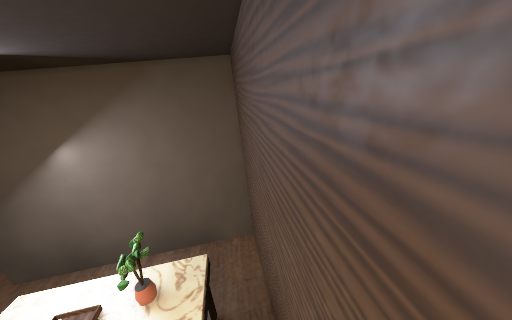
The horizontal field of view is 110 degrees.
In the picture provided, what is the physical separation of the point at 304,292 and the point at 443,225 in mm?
594

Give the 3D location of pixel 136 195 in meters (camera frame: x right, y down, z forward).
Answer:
(-1.510, 0.448, 2.288)

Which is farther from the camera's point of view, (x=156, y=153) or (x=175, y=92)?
(x=156, y=153)

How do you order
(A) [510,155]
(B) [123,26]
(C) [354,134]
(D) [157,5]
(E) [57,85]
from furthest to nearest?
(E) [57,85]
(B) [123,26]
(D) [157,5]
(C) [354,134]
(A) [510,155]

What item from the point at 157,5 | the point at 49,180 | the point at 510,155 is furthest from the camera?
the point at 49,180

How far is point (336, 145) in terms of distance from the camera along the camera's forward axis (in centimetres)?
29.9

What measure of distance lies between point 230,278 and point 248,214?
82.7 centimetres

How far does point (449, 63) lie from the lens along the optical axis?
139 millimetres

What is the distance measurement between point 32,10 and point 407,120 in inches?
54.71

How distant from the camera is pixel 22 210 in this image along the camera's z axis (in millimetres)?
2098

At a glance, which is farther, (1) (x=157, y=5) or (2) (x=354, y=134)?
(1) (x=157, y=5)

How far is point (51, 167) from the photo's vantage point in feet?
6.598

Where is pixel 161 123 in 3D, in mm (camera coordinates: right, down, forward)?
(-1082, -418, 2074)

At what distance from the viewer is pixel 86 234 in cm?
233.0

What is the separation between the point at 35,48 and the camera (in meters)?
1.204

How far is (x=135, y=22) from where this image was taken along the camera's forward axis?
3.232ft

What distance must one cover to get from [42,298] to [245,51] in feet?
7.510

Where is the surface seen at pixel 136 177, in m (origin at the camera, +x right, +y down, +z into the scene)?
(-1.462, 0.214, 2.216)

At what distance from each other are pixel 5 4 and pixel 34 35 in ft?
1.301

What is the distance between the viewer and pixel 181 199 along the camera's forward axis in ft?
7.930

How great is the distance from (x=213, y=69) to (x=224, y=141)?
2.682 feet

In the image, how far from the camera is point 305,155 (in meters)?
0.427

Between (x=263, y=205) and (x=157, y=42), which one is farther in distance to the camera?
(x=157, y=42)
